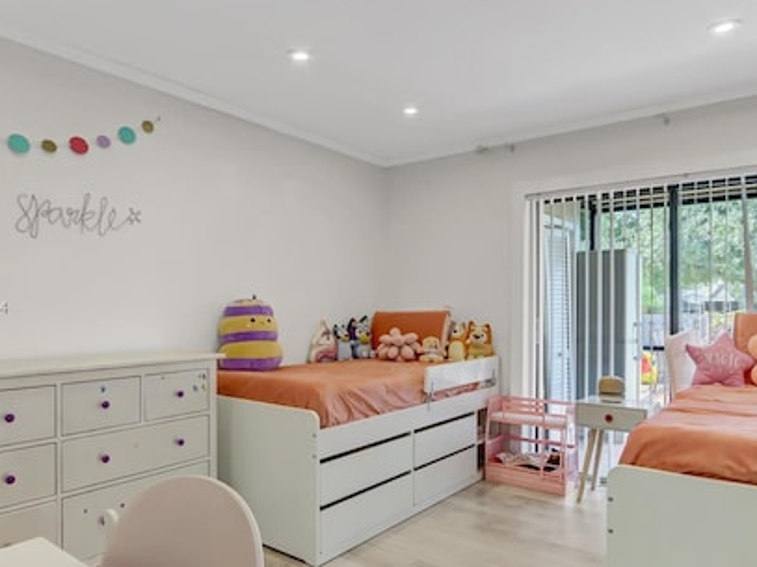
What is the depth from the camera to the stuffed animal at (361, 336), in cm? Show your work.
Edge pixels: (360, 316), (362, 358)
Physical size across the view ~ 31.5 cm
Size in the image = sqrt((362 - 360)**2 + (358 - 316)**2) = 42 px
Focal length ~ 560 px
Distance = focal length * physical size / size in the image = 560 * 31.5 / 42 = 420.0 cm
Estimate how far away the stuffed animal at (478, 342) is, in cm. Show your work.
Edge pixels: (473, 320), (473, 358)
Physical size across the view ~ 26.7 cm
Size in the image = 358 - 320 = 38 px
Distance = focal length * physical size / size in the image = 560 * 26.7 / 38 = 393.5 cm
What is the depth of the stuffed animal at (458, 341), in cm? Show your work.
Edge pixels: (456, 321), (456, 361)
Physical size across the view ~ 28.7 cm
Size in the image = 361 - 321 = 40 px
Distance = focal length * physical size / size in the image = 560 * 28.7 / 40 = 401.8 cm
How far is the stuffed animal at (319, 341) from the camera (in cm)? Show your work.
Edge pixels: (325, 320), (314, 363)
Physical size across the view ~ 30.7 cm
Size in the image = sqrt((325 - 314)**2 + (363 - 320)**2) = 44 px
Distance = focal length * physical size / size in the image = 560 * 30.7 / 44 = 390.7 cm
